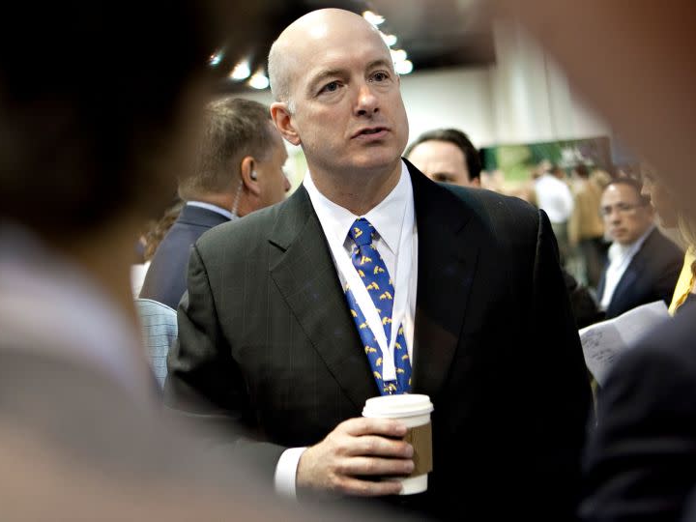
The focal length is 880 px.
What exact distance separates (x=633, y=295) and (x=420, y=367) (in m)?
1.95

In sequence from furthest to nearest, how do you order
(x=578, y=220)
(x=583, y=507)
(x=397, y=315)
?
1. (x=578, y=220)
2. (x=397, y=315)
3. (x=583, y=507)

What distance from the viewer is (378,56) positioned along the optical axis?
7.50 feet

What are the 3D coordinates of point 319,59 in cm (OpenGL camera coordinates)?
(-7, 53, -229)

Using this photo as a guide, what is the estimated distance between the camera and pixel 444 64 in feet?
47.9

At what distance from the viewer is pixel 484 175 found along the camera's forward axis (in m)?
7.82

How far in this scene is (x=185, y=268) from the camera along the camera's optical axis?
2870 mm

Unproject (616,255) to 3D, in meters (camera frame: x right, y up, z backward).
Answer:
(1.71, 0.03, -5.58)

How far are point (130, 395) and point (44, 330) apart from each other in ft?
0.20

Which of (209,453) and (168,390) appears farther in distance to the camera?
(168,390)

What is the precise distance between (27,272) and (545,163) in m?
7.20

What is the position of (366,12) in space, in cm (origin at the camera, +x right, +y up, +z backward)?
(6, 82, -288)

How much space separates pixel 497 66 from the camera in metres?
0.85

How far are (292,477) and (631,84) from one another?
5.32 feet

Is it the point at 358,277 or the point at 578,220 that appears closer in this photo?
the point at 358,277

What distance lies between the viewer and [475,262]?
2.10 meters

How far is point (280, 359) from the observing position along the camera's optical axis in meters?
2.05

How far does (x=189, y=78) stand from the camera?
65 centimetres

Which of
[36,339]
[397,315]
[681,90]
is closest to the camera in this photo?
[681,90]

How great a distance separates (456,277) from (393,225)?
22 centimetres

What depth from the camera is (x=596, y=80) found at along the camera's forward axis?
398mm

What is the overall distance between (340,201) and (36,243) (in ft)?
5.59

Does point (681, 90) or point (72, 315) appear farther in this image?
point (72, 315)
